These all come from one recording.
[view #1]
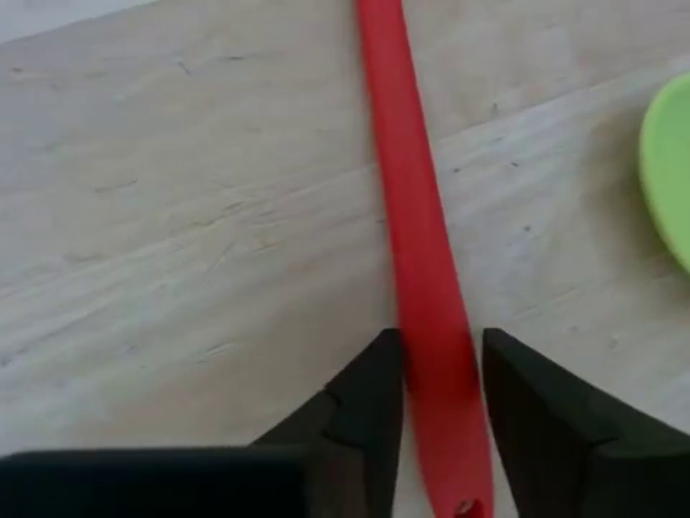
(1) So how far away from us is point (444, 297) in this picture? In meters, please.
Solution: Its depth is about 0.095 meters.
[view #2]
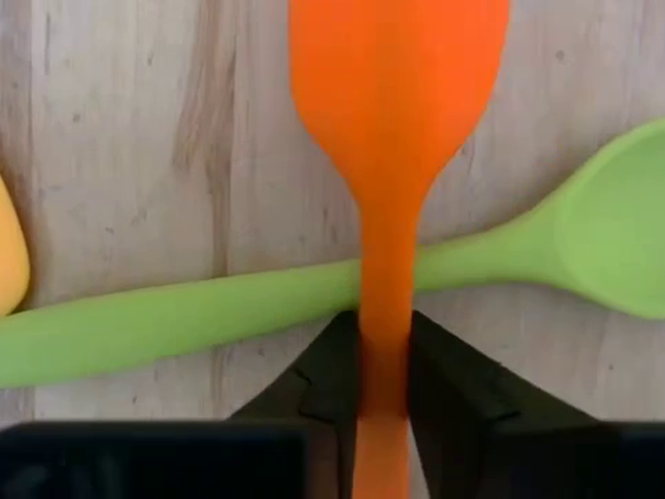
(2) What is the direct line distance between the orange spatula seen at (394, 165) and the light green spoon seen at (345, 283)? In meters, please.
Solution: approx 0.025 meters
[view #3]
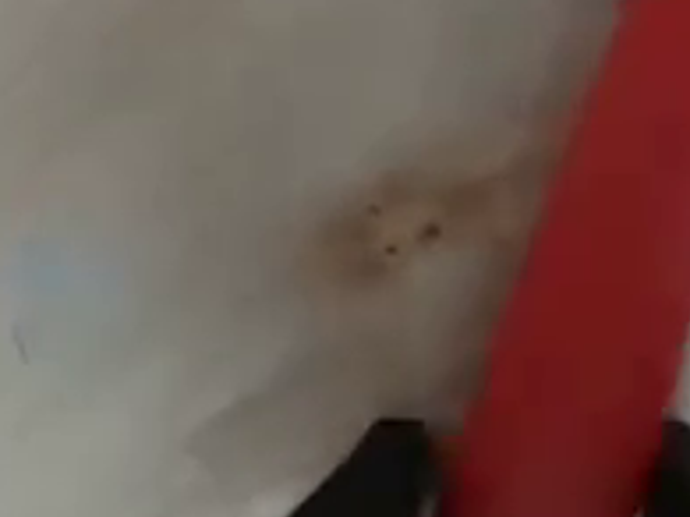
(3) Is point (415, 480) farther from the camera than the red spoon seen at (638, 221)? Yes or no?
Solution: Yes.
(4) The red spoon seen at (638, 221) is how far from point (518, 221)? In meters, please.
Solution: Roughly 0.009 meters in a straight line.
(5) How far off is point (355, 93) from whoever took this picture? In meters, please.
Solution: The camera is 0.082 meters from point (355, 93).
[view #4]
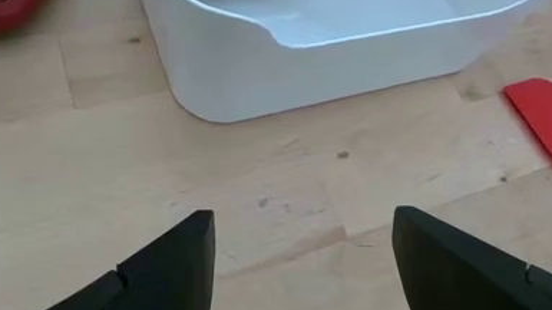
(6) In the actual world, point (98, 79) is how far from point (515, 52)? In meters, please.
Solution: 0.242 meters or so.
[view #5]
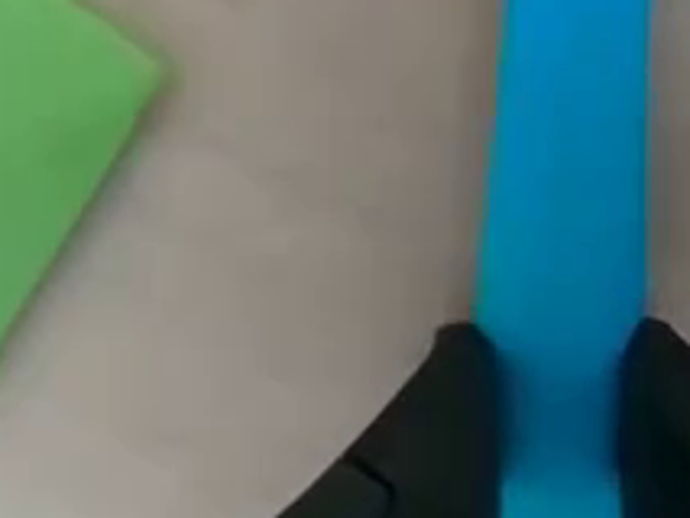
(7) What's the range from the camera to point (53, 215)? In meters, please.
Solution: 0.105 meters from the camera.
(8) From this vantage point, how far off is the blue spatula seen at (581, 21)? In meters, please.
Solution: Roughly 0.089 meters.
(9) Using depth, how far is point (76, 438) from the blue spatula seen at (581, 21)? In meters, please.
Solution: That's roughly 0.068 meters.
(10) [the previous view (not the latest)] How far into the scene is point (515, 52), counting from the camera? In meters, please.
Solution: About 0.285 meters.
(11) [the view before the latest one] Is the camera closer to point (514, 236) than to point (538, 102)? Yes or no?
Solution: Yes.
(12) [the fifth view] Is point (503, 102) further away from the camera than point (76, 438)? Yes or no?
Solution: No.
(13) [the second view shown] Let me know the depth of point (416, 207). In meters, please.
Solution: About 0.085 meters.
